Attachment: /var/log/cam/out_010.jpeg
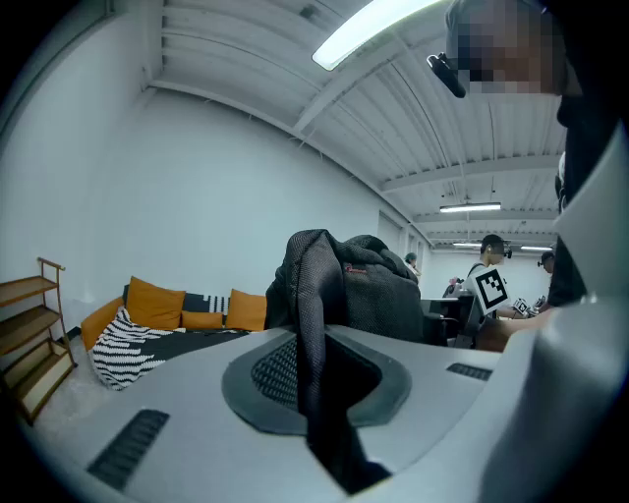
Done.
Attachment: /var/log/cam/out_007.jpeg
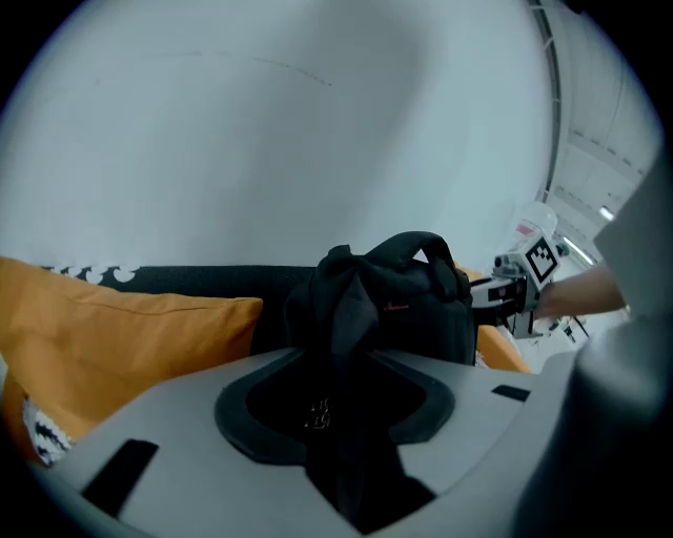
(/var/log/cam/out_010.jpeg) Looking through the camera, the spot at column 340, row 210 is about 6.6 ft away.
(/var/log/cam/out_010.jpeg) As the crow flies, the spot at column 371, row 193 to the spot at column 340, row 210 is 3.1 ft.
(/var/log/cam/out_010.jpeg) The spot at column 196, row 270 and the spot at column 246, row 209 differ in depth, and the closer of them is the spot at column 196, row 270.
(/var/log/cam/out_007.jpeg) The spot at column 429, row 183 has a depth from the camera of 0.9 ft.
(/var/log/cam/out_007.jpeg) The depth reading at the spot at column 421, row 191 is 0.9 ft.
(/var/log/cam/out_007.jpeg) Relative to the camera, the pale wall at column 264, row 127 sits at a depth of 0.5 ft.
